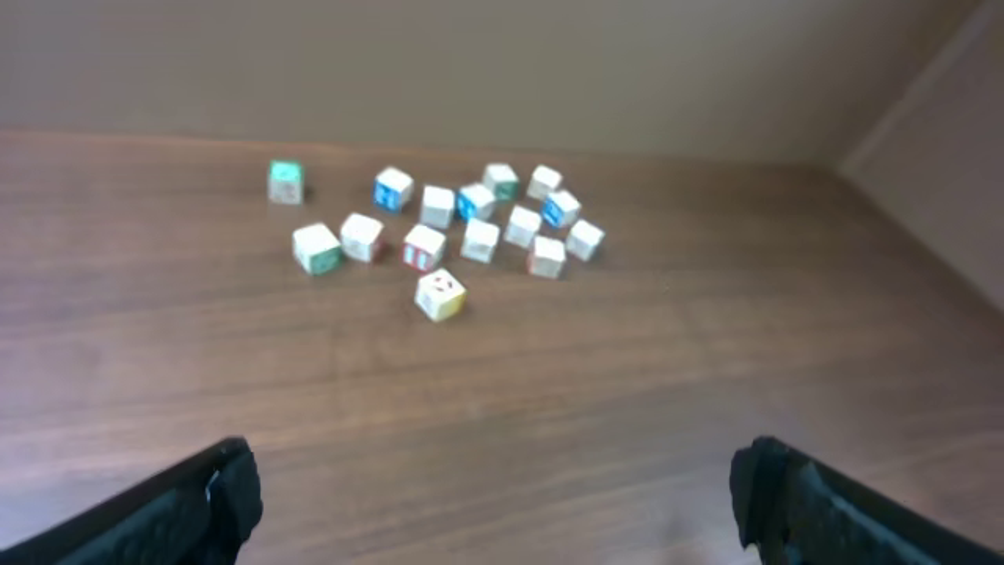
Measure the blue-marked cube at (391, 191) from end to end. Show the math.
Physical size ≈ 4.4 cm
Endpoints: (383, 208), (401, 172)
Apparent size = sqrt((401 - 383)^2 + (208 - 172)^2) = 40 px
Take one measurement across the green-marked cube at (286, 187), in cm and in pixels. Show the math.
Physical size ≈ 4.0 cm
Endpoints: (286, 162), (286, 203)
Apparent size = 203 - 162 = 41 px
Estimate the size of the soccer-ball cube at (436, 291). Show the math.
Physical size ≈ 4.3 cm
Endpoints: (422, 277), (456, 311)
Apparent size = sqrt((456 - 422)^2 + (311 - 277)^2) = 48 px
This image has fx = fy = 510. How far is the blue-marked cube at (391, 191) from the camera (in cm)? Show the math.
Depth = focal length * physical size / apparent size = 510 * 4.4 / 40 = 56.1 cm
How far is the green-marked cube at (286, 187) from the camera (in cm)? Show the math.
Depth = focal length * physical size / apparent size = 510 * 4.0 / 41 = 49.8 cm
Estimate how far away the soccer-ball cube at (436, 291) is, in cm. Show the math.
Depth = focal length * physical size / apparent size = 510 * 4.3 / 48 = 45.7 cm
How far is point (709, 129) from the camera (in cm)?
79.9
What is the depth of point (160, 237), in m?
0.445
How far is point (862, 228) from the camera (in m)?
0.819
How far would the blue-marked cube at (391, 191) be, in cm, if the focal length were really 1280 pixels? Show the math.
Depth = focal length * physical size / apparent size = 1280 * 4.4 / 40 = 140.8 cm
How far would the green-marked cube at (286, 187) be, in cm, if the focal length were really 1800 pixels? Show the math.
Depth = focal length * physical size / apparent size = 1800 * 4.0 / 41 = 175.6 cm
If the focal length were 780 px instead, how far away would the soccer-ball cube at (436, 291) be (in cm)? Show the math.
Depth = focal length * physical size / apparent size = 780 * 4.3 / 48 = 69.9 cm
